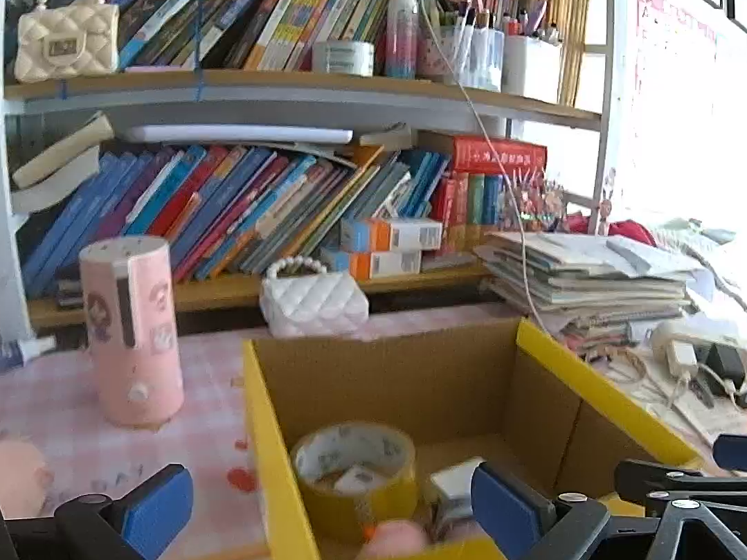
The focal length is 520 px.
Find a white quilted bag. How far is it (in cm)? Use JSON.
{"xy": [315, 298], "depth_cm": 64.6}
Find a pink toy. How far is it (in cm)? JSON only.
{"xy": [398, 537], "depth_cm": 30.3}
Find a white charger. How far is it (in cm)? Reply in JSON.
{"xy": [453, 482], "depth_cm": 37.4}
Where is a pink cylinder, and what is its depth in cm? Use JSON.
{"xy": [131, 340], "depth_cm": 42.3}
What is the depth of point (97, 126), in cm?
57.1
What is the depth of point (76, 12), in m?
0.445
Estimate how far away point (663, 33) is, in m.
1.085
